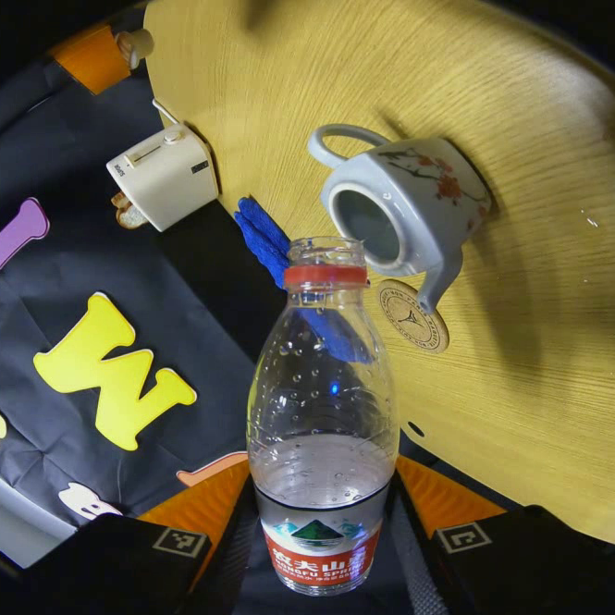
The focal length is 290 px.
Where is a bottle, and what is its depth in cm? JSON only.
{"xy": [324, 431], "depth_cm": 8.9}
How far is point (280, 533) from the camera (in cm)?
9.2
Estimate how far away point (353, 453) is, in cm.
9.1
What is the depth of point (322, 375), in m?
0.091
